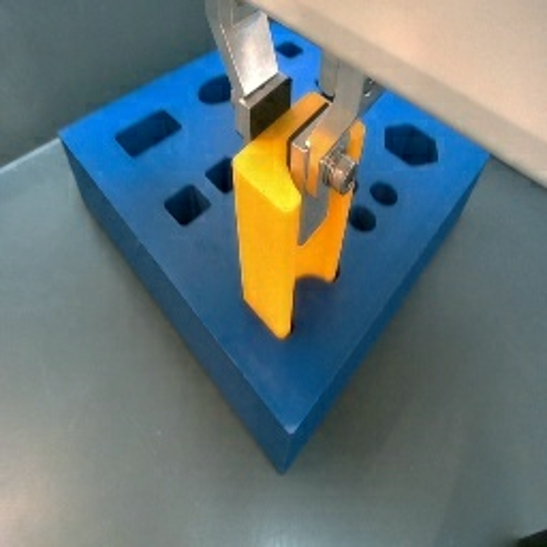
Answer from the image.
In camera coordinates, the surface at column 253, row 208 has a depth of 0.13m.
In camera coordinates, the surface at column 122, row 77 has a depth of 0.35m.
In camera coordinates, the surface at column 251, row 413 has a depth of 0.17m.
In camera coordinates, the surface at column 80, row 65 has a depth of 0.31m.
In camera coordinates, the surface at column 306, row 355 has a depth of 0.16m.
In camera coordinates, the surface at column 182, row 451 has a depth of 0.18m.
